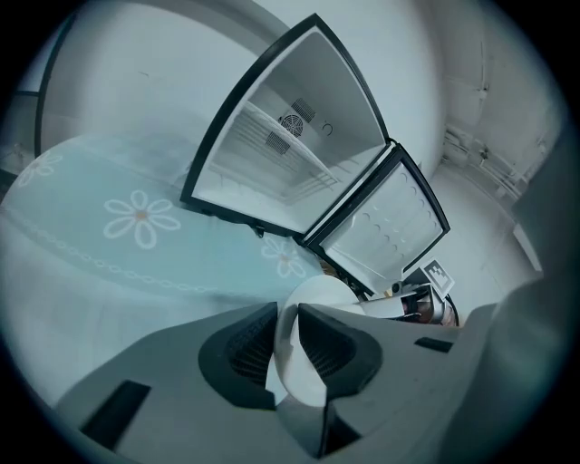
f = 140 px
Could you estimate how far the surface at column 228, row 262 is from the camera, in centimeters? Roughly 25.9 cm.
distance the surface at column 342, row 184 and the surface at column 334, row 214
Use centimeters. Roughly 10.3 cm.
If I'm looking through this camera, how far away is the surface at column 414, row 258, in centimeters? 42.7 cm, roughly.
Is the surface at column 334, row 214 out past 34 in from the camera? no
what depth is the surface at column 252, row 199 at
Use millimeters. It's 402 mm away.
